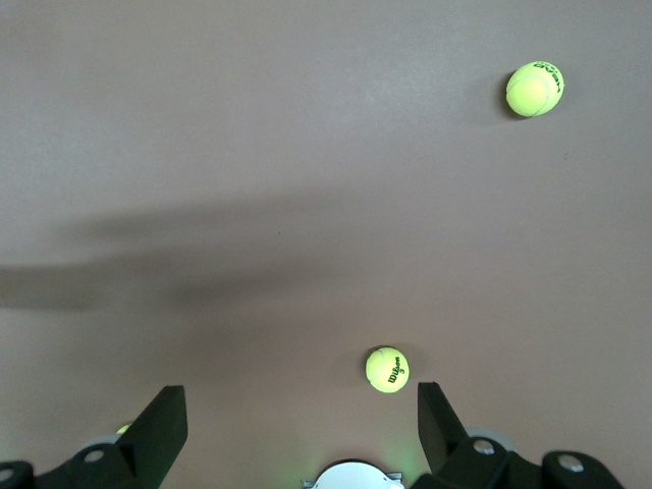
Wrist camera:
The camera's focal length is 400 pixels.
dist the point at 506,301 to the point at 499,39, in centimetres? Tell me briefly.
The estimated distance from the point at 499,39 to the point at 506,301 is 38.0 centimetres.
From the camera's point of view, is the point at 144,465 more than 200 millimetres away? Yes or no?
no
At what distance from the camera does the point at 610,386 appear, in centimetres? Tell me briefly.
The distance from the camera to the point at 610,386 is 65.5 centimetres.
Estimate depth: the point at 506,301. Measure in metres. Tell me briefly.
Relative to the camera, the point at 506,301 sits at a depth of 0.621 metres.
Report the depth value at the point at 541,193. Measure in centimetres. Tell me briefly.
The point at 541,193 has a depth from the camera of 57.4 centimetres.
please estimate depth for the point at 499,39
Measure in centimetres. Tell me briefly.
The point at 499,39 is at a depth of 52.1 centimetres.
